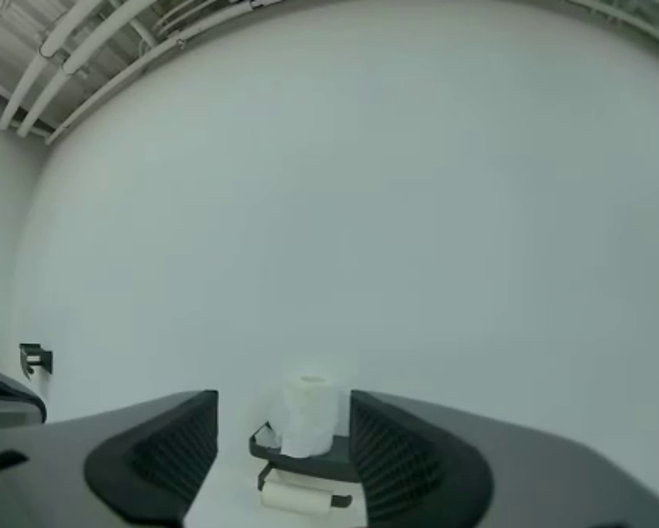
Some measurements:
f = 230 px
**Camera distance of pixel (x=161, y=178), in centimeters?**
54.7 centimeters

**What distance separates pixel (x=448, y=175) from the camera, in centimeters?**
41.4 centimeters

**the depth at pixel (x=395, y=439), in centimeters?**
6.9 centimeters

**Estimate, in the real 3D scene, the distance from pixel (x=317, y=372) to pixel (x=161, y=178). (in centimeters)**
65.1 centimeters

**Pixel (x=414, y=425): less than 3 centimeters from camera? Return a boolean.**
false

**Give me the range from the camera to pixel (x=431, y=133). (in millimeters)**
441 millimeters

